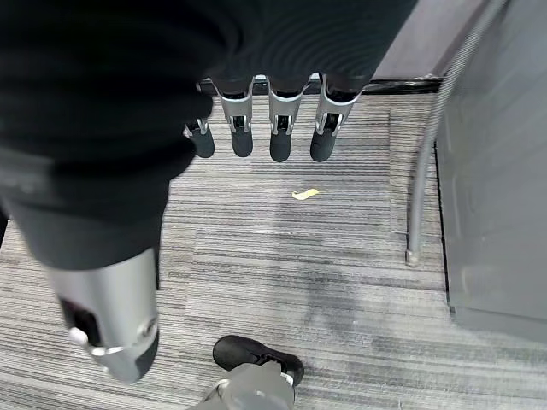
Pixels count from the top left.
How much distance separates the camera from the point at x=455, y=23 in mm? 499
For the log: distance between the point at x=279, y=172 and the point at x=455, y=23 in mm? 439
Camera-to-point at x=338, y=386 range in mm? 555
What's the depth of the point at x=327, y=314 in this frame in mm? 576
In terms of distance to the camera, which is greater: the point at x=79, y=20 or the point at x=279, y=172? point at x=279, y=172
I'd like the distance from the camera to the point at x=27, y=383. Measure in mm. 634
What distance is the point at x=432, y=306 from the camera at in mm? 558
